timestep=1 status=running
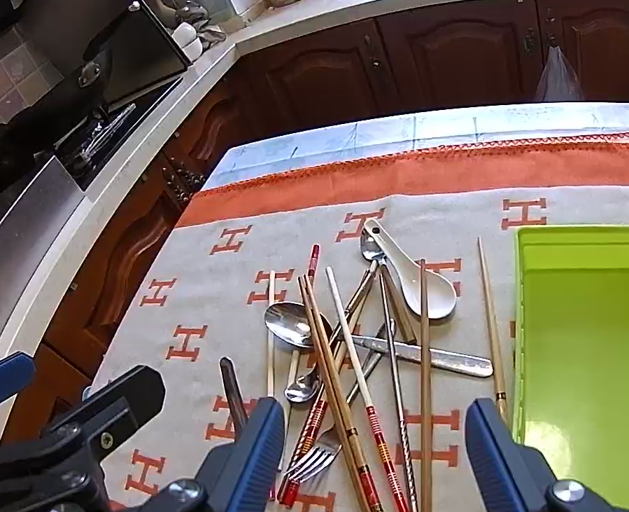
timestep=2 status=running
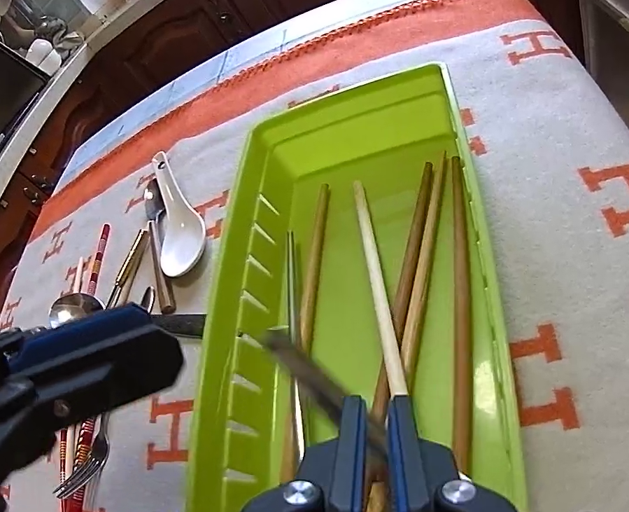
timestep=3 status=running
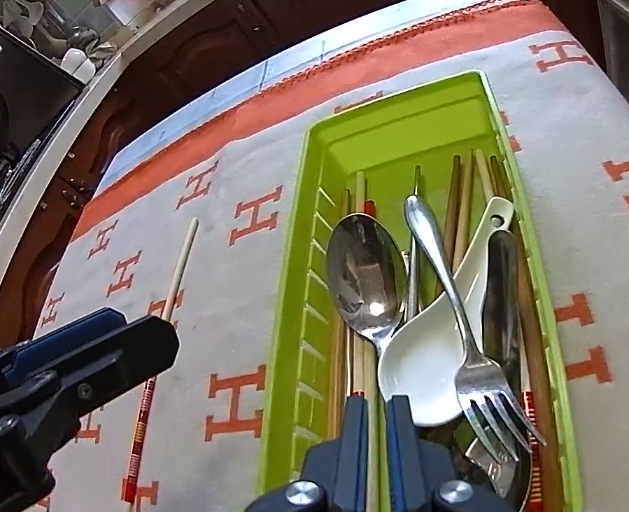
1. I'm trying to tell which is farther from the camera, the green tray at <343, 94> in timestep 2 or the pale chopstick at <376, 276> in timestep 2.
green tray
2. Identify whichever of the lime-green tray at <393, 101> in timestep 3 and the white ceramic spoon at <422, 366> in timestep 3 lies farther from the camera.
lime-green tray
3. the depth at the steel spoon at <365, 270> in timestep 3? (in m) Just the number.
0.206
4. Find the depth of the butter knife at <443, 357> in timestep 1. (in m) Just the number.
0.316
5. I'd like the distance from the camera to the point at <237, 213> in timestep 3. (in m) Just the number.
0.347
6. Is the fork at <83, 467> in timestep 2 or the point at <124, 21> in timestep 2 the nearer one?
fork at <83, 467> in timestep 2
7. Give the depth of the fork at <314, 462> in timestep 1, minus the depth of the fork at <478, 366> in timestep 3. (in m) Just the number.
0.147
